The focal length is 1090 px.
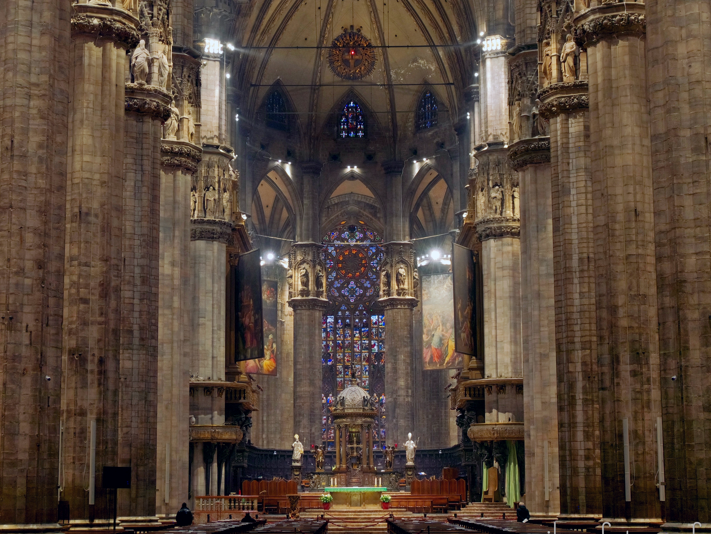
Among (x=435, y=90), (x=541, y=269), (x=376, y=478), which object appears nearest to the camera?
(x=541, y=269)

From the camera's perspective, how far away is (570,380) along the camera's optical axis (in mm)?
27912

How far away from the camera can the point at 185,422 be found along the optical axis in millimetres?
38197

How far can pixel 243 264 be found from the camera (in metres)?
49.2

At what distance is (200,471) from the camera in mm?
44524

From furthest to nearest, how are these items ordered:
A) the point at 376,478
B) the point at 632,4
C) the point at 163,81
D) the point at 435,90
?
the point at 435,90 → the point at 376,478 → the point at 163,81 → the point at 632,4

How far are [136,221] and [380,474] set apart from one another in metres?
28.7

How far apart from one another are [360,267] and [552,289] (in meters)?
37.0

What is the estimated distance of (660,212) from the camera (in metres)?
18.7

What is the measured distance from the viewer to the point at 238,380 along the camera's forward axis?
50.6 meters

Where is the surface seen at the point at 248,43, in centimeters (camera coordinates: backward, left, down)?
(-6074, 591, -1237)

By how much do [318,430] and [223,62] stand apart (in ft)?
82.8

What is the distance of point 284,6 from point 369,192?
14.4 meters

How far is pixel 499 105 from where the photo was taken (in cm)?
4675

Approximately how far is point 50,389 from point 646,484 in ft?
41.1

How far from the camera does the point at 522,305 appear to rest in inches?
1449

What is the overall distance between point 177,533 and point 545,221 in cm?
1941

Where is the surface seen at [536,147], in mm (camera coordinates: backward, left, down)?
(-36264, -5985, -3940)

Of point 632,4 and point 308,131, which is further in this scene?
point 308,131

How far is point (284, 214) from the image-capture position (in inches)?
2870

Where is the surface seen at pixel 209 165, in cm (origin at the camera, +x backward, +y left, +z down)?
(-4547, 608, -422)

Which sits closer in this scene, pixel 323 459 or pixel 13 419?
pixel 13 419

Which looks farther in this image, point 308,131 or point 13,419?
point 308,131
